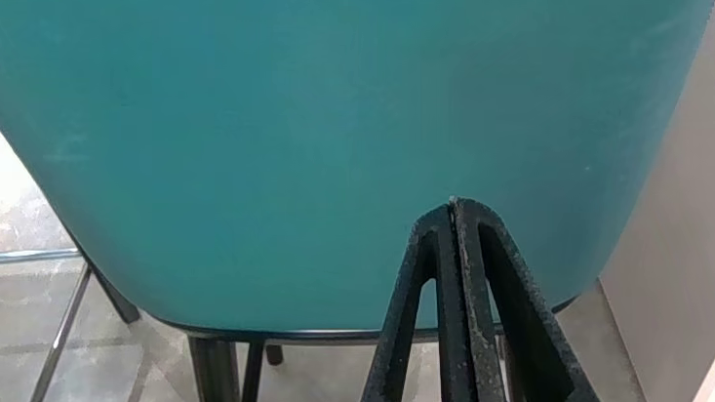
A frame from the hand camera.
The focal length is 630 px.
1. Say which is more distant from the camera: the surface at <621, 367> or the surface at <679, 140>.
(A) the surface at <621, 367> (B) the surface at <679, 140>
A
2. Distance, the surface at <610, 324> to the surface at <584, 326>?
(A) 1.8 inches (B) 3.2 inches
A
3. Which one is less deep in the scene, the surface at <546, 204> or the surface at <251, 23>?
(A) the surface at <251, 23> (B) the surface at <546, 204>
A
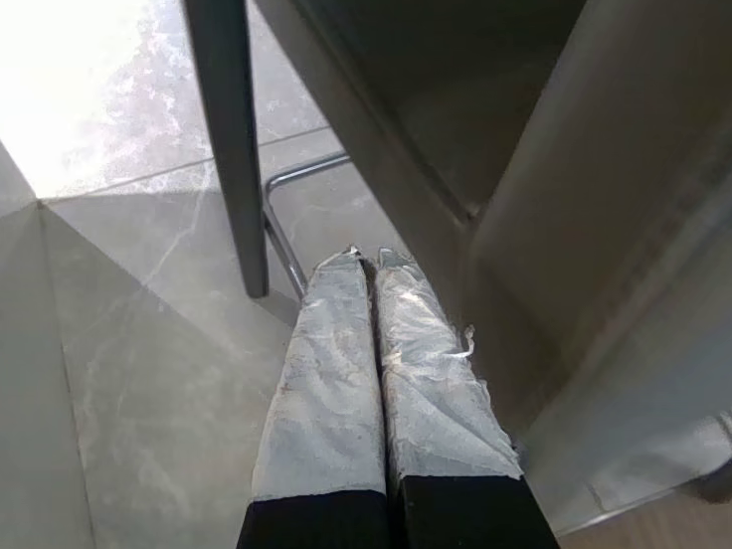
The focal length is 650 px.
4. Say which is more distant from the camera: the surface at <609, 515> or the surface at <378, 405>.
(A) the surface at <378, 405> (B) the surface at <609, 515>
B
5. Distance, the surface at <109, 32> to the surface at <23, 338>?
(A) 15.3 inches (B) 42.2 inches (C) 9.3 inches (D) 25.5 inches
D
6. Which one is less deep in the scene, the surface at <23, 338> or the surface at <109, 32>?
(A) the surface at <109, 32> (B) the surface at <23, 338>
B
